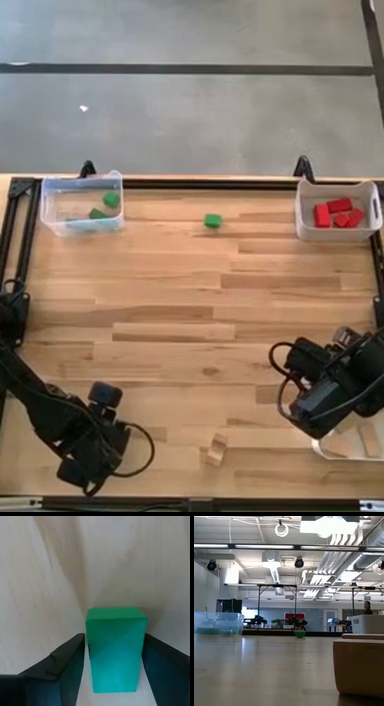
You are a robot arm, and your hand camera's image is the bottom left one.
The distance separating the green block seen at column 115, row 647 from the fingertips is 1.2 centimetres.
